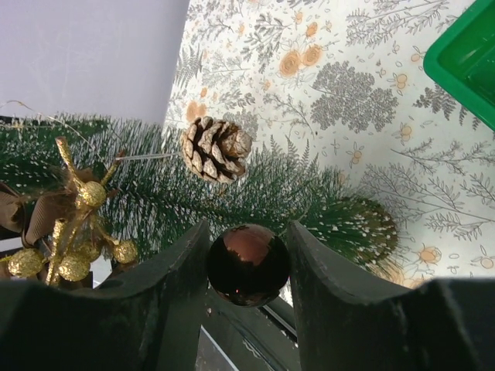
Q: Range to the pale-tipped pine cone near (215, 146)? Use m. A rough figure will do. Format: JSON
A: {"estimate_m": 0.16}
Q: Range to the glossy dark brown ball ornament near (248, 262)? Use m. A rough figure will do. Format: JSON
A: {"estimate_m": 0.13}
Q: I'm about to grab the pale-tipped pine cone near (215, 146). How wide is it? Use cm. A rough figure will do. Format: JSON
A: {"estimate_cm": 4}
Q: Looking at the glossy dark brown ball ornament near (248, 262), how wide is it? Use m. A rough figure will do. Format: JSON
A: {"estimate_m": 0.04}
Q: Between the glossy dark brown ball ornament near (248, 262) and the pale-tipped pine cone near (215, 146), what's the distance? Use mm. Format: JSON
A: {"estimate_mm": 67}
